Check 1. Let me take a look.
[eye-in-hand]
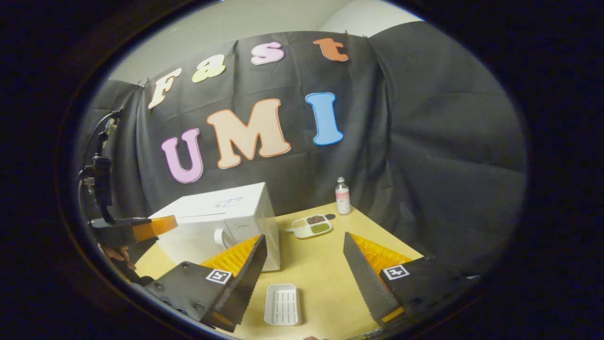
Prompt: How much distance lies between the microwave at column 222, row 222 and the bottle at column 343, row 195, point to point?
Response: 0.487 m

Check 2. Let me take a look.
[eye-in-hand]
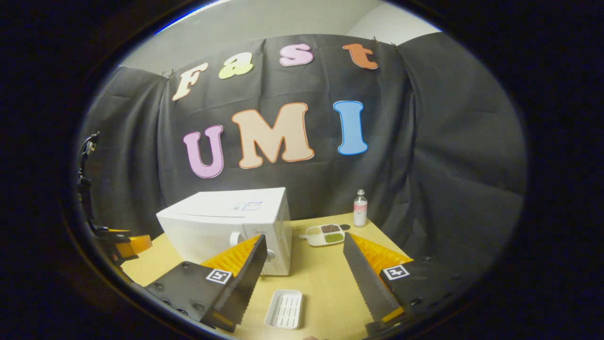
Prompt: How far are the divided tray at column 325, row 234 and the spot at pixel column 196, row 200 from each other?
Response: 0.546 m

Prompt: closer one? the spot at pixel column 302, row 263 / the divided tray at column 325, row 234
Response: The spot at pixel column 302, row 263

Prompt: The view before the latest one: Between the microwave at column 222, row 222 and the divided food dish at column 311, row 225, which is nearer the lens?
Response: The microwave

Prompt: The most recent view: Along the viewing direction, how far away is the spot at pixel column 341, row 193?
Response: 0.749 m

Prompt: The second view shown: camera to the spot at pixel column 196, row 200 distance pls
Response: 0.474 m

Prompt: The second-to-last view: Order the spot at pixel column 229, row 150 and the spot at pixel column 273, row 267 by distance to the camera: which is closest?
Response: The spot at pixel column 273, row 267

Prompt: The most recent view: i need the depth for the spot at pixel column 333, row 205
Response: 0.762 m

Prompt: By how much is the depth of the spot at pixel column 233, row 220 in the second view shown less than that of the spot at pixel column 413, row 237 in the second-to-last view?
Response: 0.407 m

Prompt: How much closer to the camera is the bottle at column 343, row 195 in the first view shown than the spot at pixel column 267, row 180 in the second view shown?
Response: 0.096 m

